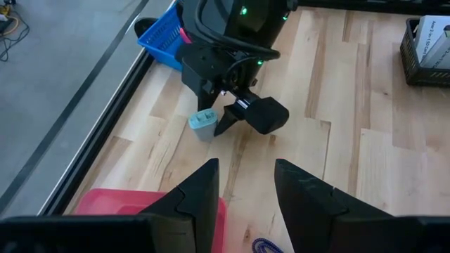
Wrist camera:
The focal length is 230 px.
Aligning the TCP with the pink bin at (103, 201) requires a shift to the left.
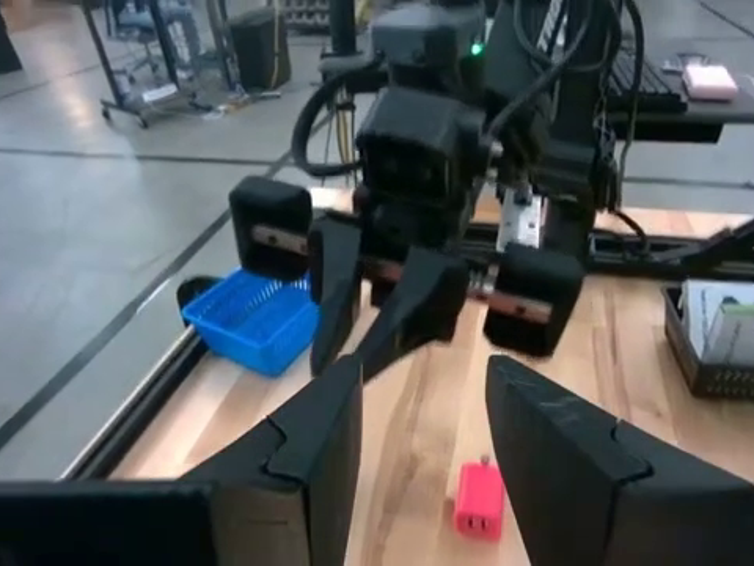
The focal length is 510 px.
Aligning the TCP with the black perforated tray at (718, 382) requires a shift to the right.
